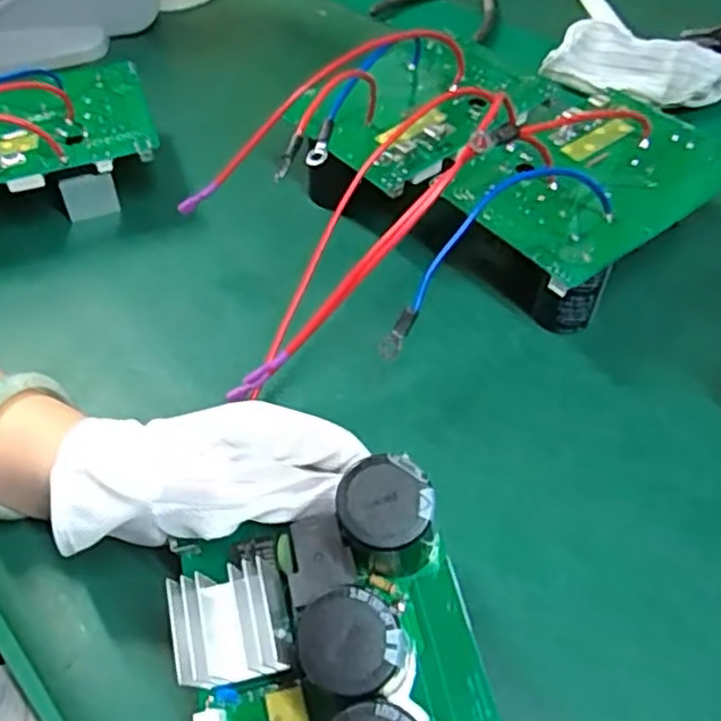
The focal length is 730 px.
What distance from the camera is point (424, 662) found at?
0.947 feet

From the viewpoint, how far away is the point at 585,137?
18.22 inches

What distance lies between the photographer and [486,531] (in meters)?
0.360

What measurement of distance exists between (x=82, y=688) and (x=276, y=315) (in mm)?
229

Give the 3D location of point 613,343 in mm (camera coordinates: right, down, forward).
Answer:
(142, -10, 437)

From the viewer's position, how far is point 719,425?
40.5cm

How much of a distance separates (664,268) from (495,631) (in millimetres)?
257

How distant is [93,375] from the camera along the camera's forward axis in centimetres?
41.8

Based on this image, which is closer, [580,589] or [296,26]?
[580,589]

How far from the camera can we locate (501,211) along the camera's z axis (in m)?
0.423

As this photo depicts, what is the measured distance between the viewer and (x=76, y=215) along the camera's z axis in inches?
18.81

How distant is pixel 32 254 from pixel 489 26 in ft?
1.441

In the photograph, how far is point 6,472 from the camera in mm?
310

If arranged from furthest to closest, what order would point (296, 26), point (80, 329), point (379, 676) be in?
point (296, 26), point (80, 329), point (379, 676)

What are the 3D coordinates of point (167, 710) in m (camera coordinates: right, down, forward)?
(-0.082, 0.147, 0.303)

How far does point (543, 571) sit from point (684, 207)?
21.7 centimetres

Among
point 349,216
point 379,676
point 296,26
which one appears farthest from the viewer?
point 296,26

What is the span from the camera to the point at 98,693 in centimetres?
30.5

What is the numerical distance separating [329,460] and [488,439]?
4.33 inches

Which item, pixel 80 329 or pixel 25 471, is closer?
pixel 25 471

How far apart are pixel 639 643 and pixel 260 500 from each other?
0.578ft

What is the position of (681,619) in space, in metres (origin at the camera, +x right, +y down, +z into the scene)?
(0.137, 0.112, 0.340)

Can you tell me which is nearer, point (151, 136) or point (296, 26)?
point (151, 136)
